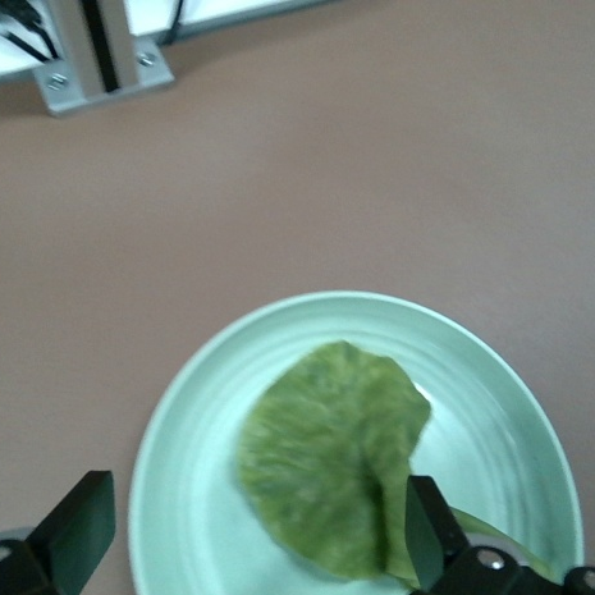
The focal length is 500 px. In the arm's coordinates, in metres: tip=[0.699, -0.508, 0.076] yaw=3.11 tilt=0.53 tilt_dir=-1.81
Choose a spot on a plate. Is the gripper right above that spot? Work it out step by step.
Plate: at (204, 555)
Where the gripper would land: (252, 510)
Error right in the picture ≈ -0.020 m
Error up in the picture ≈ -0.018 m
Picture right, in the arm's axes = (cos(yaw), sin(yaw)) = (cos(3.11), sin(3.11)) = (-1.000, 0.032)
Picture up, in the arm's axes = (-sin(yaw), cos(yaw)) = (-0.032, -1.000)
Move = error right · picture right + error up · picture up = -0.020 · (-1.000, 0.032) + (-0.018) · (-0.032, -1.000) = (0.021, 0.017) m
Target = tip + move = (0.699, -0.508) + (0.021, 0.017) = (0.720, -0.491) m
Length of the move = √(0.021² + 0.017²) = 0.027 m
Lined up (within 0.02 m)? 0.027 ≥ 0.02, so no
